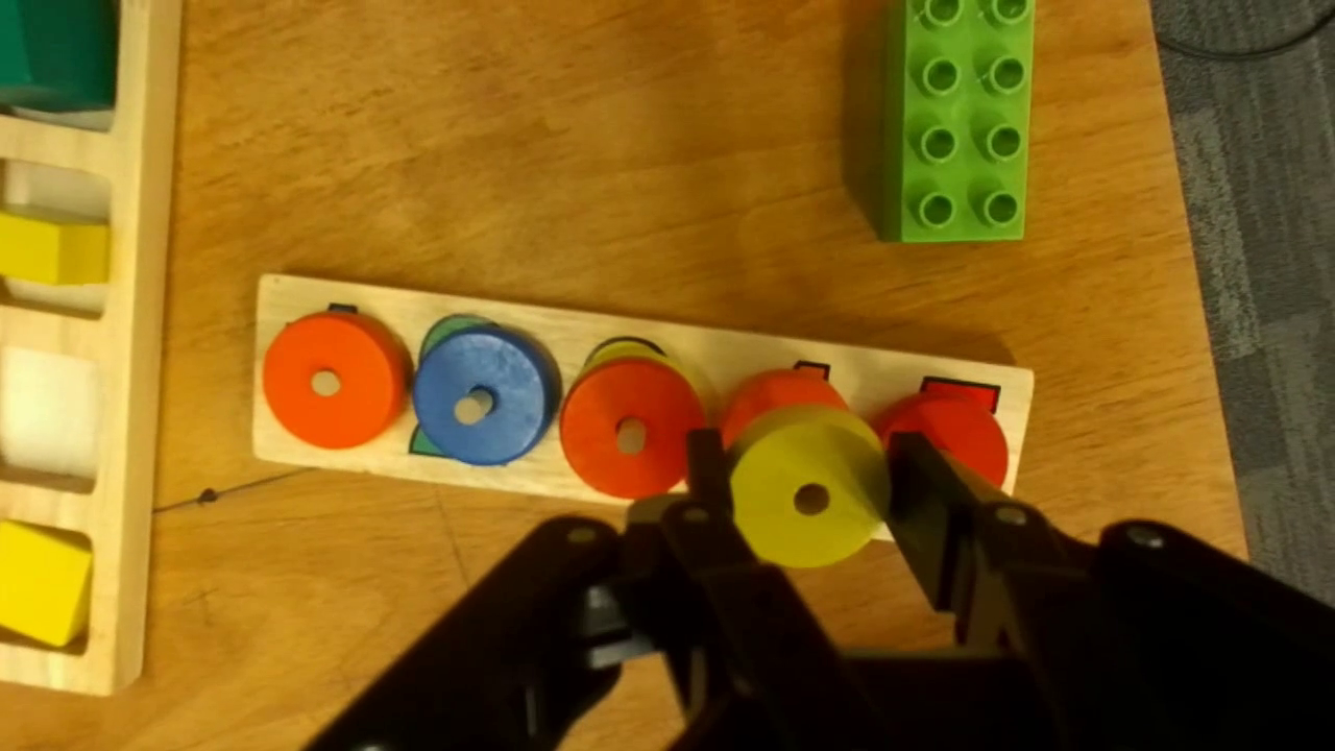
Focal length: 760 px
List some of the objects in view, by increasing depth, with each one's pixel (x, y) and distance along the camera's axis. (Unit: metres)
1. green toy brick: [960, 76]; 0.187 m
2. yellow wooden block: [41, 245]; 0.192 m
3. red wooden disc: [763, 392]; 0.198 m
4. red wooden disc: [625, 426]; 0.201 m
5. wooden peg board: [129, 148]; 0.206 m
6. red wooden disc: [959, 426]; 0.206 m
7. red wooden disc: [334, 380]; 0.207 m
8. blue wooden disc: [516, 382]; 0.209 m
9. wooden peg board: [717, 361]; 0.219 m
10. yellow wooden block: [45, 575]; 0.226 m

